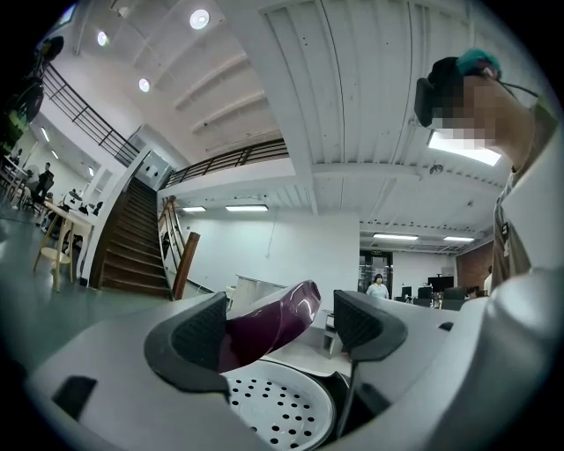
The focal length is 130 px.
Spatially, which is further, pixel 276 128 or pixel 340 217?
pixel 276 128

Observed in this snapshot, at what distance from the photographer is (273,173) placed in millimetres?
2147

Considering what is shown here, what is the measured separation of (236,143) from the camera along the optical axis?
5606 millimetres

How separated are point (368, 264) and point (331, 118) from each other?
5090mm

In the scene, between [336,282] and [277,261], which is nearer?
[336,282]

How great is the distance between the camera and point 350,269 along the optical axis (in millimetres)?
2379

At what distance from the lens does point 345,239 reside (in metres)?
2.642

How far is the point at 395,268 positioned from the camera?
4.015 m

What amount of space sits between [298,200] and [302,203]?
17.5 cm

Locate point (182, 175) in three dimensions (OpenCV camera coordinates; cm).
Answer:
(-357.9, -187.9, 403.0)

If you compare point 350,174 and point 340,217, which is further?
point 340,217

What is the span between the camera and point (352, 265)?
2390 millimetres

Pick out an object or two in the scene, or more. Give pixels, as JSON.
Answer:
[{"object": "purple lid", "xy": [269, 322]}]

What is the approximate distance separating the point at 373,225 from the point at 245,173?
11.340ft

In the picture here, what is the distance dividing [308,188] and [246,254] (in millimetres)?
2177

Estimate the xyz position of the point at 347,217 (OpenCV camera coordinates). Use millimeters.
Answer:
(1484, -227, 2803)

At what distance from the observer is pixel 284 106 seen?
1.043m

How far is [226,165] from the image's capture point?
3.106 meters
